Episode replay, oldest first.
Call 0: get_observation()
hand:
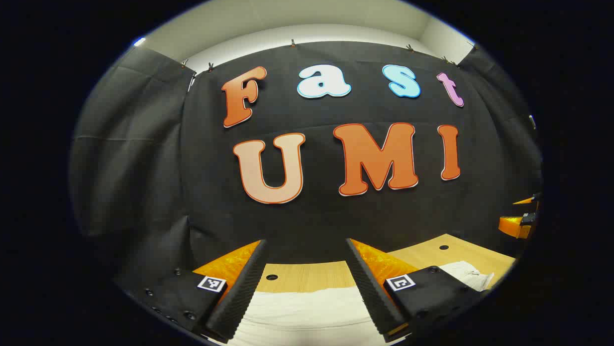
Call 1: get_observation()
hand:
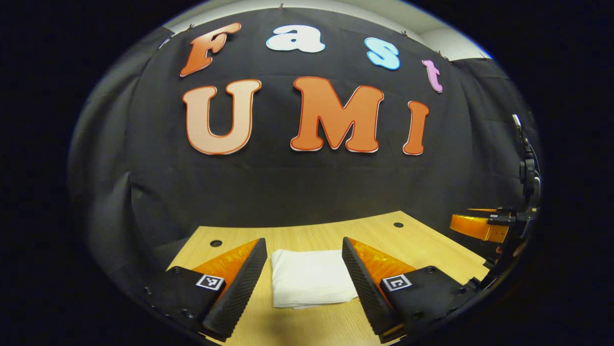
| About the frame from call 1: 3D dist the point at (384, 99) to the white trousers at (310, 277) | 71 cm |
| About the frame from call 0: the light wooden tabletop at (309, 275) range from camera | 60 cm |
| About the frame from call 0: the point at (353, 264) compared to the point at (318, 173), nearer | the point at (353, 264) |
